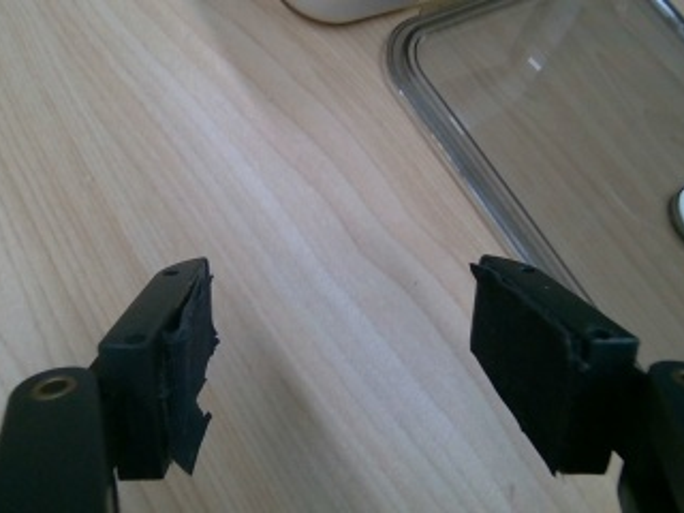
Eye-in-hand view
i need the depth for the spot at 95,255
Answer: Roughly 0.14m.
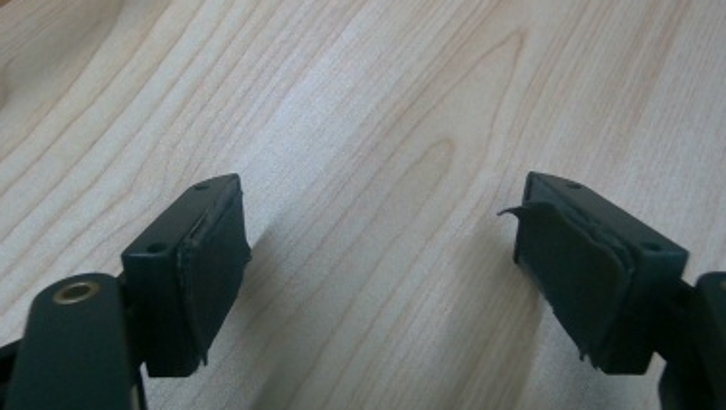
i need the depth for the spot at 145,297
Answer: Roughly 0.06m.
